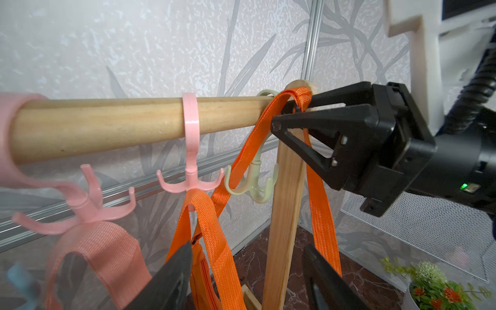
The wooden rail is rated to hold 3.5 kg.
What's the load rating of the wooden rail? 3.5 kg
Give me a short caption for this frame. Robot gripper at a wooden rack with hanging straps
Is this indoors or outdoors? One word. Indoors
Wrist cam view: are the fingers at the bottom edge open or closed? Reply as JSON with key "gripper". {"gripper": "open"}
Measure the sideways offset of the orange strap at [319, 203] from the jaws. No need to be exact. right: 75 millimetres
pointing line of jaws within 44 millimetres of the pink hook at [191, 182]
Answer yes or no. no
